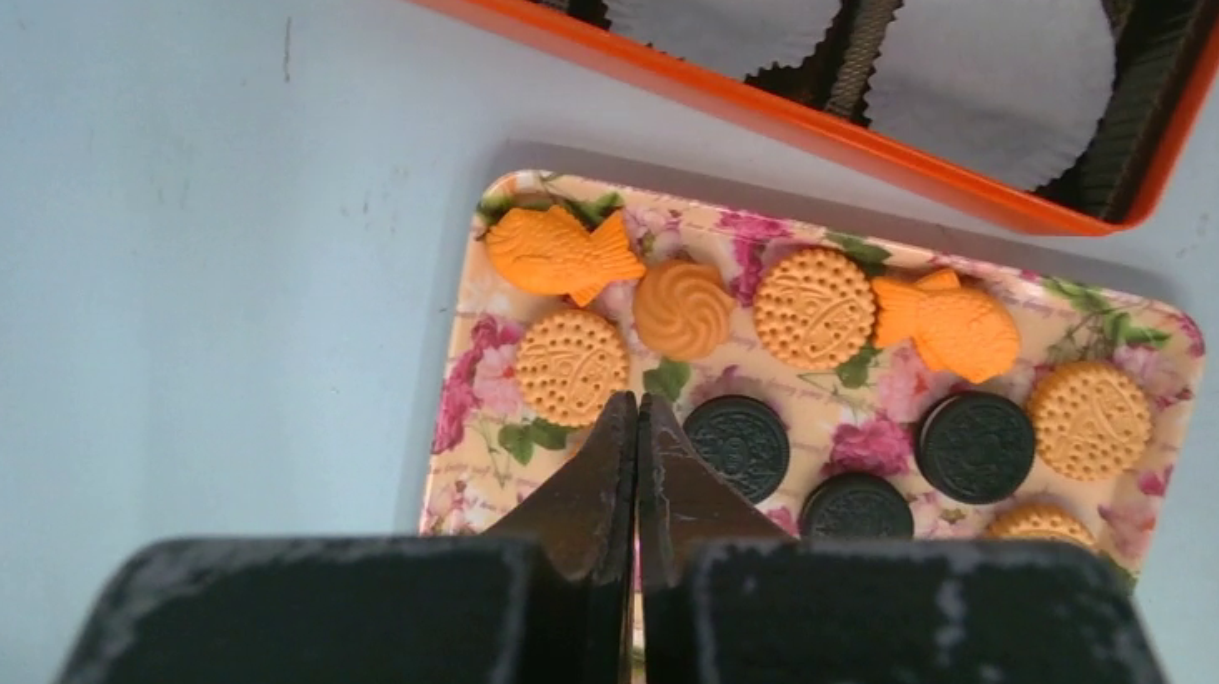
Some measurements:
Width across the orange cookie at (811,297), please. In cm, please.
4.7 centimeters
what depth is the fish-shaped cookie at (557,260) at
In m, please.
0.285 meters
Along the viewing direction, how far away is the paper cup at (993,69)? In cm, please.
26.8 centimeters
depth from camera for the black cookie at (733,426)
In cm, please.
29.5 centimeters
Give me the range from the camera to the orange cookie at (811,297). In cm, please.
28.6 centimeters
